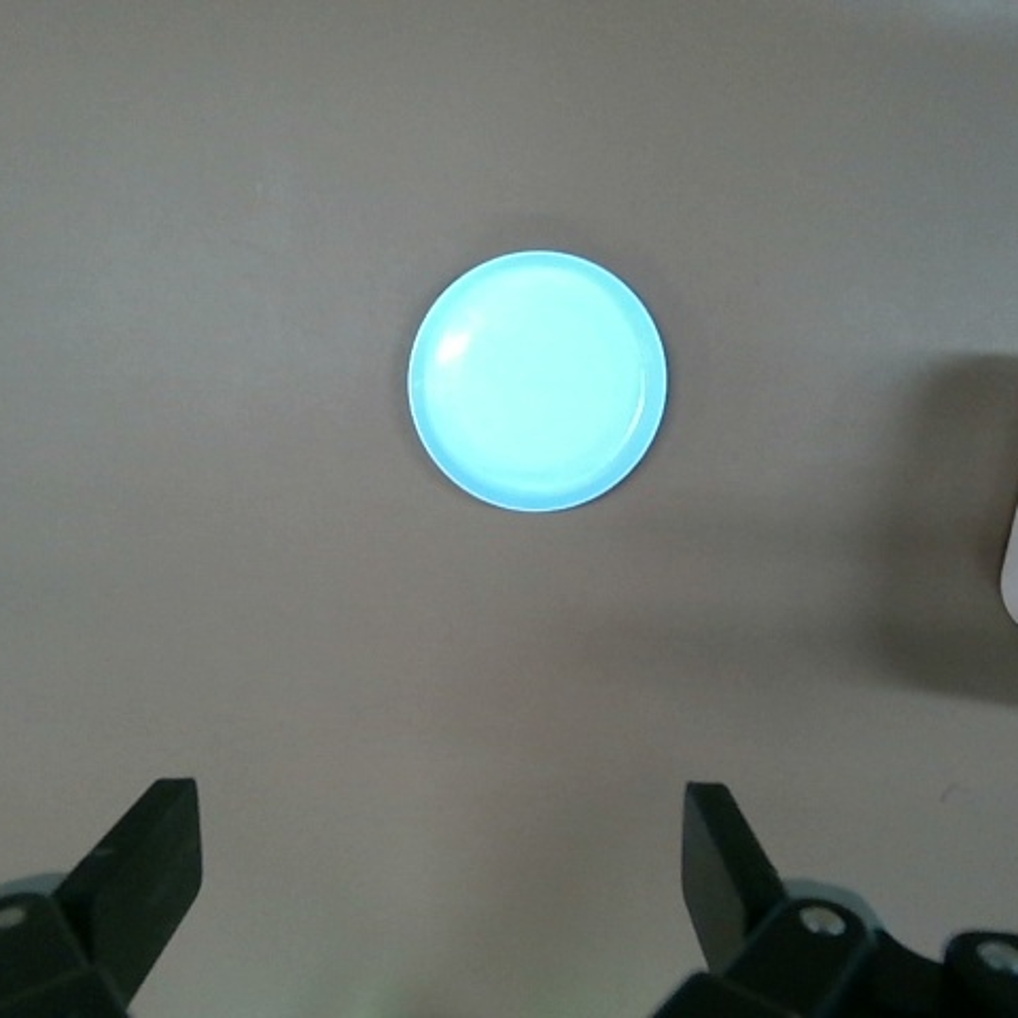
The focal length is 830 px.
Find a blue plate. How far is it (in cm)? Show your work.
Pixel: (539, 382)
Edges: (537, 251), (537, 512)
Span in the image = 512 - 251 = 261 px
True span ≈ 18.7 cm
Distance = focal length · true span / span in the image = 830 · 18.7 / 261 = 59.5 cm
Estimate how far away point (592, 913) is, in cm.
66.9
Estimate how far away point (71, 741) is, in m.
0.67
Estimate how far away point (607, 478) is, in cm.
60.7
